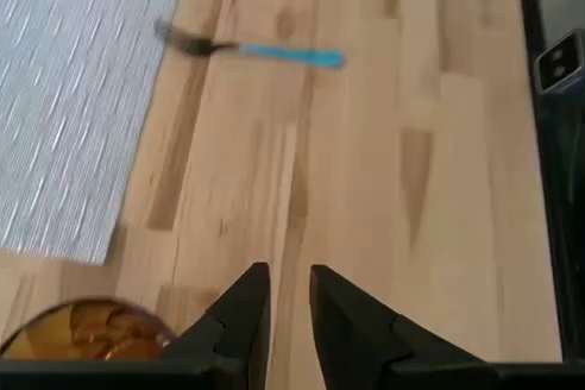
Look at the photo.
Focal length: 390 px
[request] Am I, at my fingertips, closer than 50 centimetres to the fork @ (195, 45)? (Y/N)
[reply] Y
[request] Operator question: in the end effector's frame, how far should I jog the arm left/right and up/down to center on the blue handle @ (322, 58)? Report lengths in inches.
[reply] right: 2 inches / up: 3 inches
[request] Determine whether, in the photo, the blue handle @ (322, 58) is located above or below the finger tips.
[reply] above
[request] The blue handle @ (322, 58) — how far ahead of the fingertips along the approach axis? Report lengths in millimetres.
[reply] 307 millimetres
